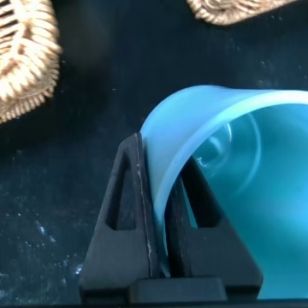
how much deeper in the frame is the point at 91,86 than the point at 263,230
2.6 centimeters
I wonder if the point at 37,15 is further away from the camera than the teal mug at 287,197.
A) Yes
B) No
B
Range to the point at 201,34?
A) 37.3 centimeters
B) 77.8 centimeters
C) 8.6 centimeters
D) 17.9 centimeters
D
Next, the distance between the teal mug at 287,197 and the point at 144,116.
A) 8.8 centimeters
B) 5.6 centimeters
A
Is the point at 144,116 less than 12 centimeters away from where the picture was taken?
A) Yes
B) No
B
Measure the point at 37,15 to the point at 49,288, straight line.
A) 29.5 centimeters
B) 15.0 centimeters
B
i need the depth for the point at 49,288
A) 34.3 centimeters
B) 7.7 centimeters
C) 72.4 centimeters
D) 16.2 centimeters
D
